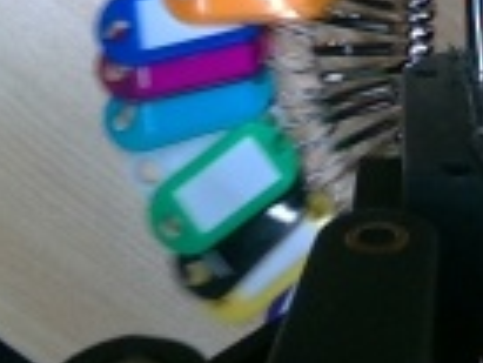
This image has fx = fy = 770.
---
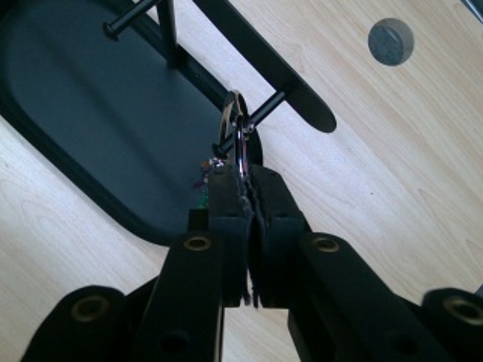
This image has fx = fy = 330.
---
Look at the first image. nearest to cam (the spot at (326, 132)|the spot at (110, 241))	The spot at (326, 132)
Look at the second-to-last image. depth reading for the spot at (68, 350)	0.250 meters
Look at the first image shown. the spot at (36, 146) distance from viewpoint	0.235 meters
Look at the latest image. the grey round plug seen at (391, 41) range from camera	0.352 meters
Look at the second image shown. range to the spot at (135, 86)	0.311 meters
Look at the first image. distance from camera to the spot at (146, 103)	0.215 meters
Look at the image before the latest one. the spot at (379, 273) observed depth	0.070 meters
